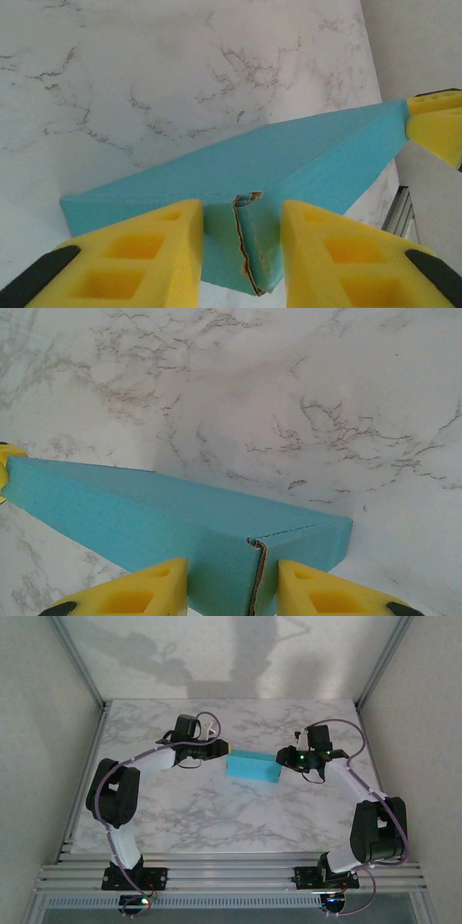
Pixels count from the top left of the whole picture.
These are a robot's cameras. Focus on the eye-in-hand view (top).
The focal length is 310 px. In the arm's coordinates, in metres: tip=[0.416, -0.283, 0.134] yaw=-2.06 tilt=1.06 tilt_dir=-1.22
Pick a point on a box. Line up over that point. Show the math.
Box: pixel (304, 161)
Spot straight below the gripper: (242, 216)
Error right in the picture ≈ 0.033 m
Error up in the picture ≈ 0.019 m
Picture right, in the arm's axes = (cos(yaw), sin(yaw)) = (cos(-2.06), sin(-2.06)) = (-0.470, -0.883)
Picture up, in the arm's axes = (-sin(yaw), cos(yaw)) = (0.883, -0.470)
Move = error right × picture right + error up × picture up = 0.033 × (-0.470, -0.883) + 0.019 × (0.883, -0.470) = (0.001, -0.038) m
New position = tip + move = (0.416, -0.283) + (0.001, -0.038) = (0.417, -0.321) m
Distance to move = √(0.001² + (-0.038)²) = 0.038 m
Lined up before moving (within 0.02 m)? 0.038 ≥ 0.02, so no
